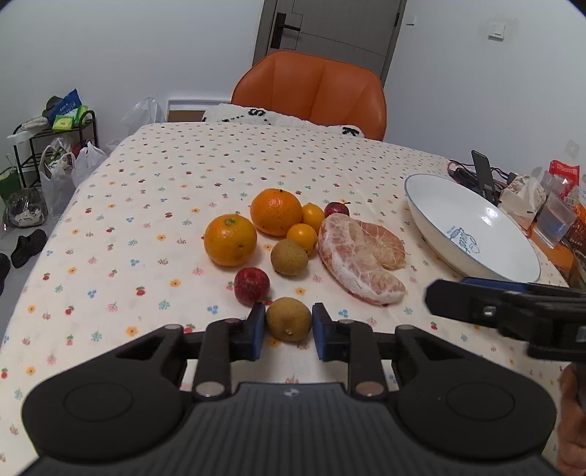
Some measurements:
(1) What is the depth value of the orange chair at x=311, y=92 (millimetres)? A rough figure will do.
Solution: 774 mm.
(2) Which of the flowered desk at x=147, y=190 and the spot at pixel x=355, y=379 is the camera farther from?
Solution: The flowered desk at x=147, y=190.
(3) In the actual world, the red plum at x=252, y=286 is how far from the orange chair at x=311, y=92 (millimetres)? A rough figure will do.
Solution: 799 mm.
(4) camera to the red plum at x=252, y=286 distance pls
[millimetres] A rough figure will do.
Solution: 169 mm.
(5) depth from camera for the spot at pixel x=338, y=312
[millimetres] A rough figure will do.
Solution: 186 mm.
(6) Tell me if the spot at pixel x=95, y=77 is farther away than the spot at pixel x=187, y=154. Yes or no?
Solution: Yes.
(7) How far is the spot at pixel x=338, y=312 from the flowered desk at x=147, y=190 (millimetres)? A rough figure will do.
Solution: 222 mm.
